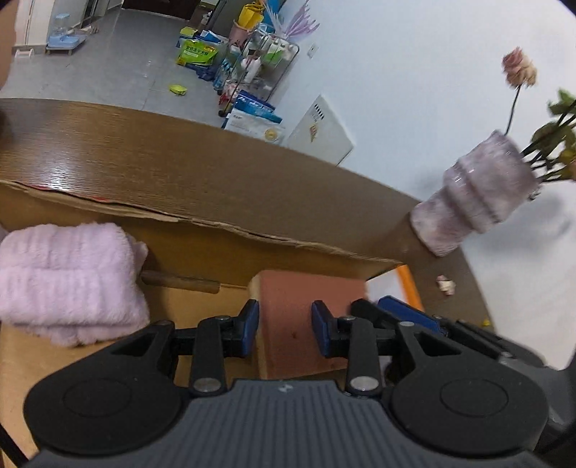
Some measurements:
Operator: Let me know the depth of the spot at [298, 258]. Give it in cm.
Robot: ~17.8cm
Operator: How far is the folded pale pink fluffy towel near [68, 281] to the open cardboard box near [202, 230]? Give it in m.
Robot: ~0.076m
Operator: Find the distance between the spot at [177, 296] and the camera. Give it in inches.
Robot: ~6.7in
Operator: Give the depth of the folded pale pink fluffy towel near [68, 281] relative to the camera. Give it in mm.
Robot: ~92mm
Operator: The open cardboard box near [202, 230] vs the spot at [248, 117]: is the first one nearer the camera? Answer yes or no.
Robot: yes
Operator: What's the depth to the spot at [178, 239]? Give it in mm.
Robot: ~140mm
